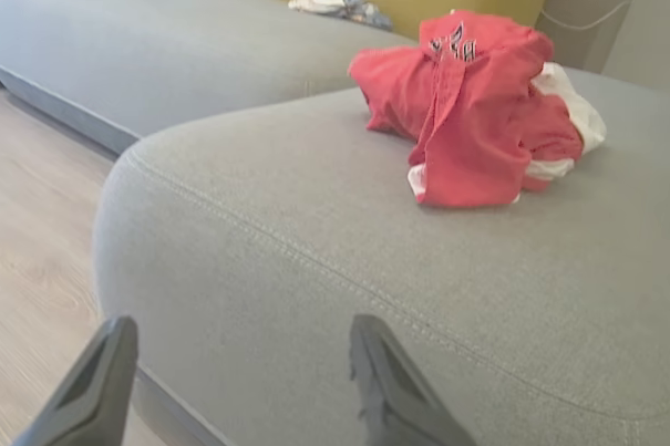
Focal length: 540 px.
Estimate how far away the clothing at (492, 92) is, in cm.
44.2
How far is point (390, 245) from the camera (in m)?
0.397
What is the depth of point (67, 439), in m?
0.077
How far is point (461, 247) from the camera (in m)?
0.393
